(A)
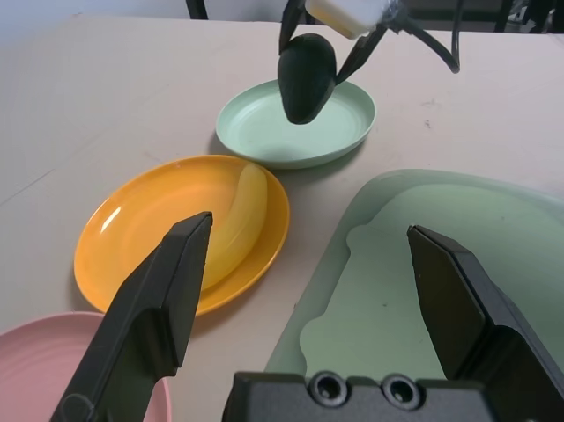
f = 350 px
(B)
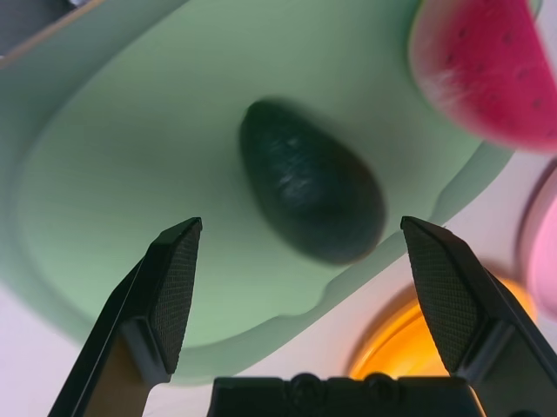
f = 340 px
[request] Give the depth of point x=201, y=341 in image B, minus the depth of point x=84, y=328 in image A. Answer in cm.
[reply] -4.6
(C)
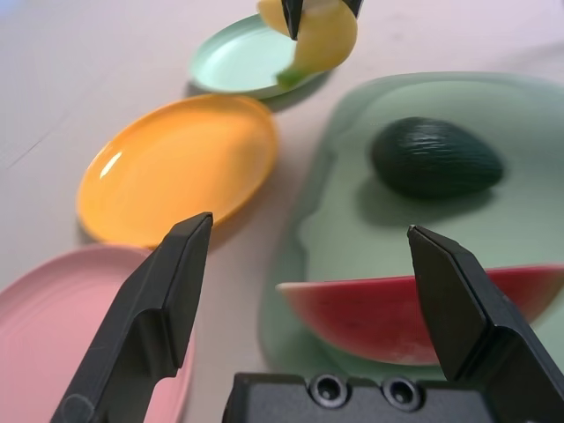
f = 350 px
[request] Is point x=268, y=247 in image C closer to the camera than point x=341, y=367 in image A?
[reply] Nope.
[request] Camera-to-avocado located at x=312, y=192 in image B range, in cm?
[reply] 17.4
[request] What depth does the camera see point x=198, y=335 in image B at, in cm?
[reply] 20.6
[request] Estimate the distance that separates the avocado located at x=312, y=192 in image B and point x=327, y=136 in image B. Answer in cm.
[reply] 3.4
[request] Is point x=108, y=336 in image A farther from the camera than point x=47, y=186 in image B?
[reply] Nope.
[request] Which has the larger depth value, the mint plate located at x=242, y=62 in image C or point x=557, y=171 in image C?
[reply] mint plate located at x=242, y=62 in image C
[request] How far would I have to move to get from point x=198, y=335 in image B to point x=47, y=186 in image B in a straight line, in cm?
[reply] 11.7
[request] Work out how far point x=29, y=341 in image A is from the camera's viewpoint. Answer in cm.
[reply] 25.3
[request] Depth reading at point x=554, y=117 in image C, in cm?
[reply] 27.4
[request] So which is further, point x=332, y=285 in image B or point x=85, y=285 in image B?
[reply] point x=332, y=285 in image B
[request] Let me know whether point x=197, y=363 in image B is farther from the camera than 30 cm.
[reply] Nope.
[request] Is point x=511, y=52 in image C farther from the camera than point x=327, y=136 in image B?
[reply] Yep.
